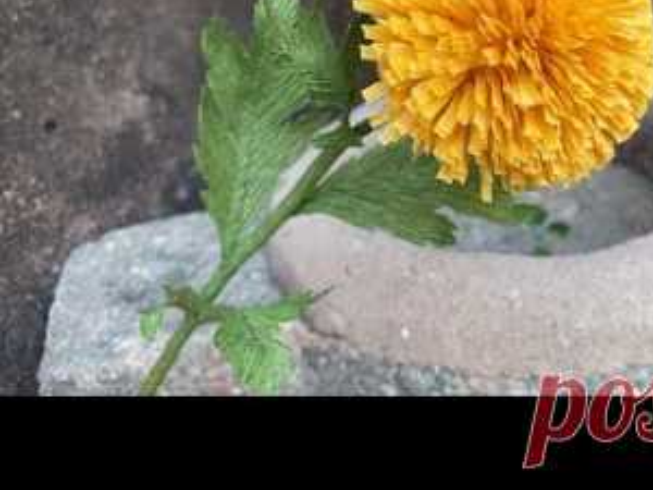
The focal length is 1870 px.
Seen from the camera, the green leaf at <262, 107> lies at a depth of 46.3 cm.
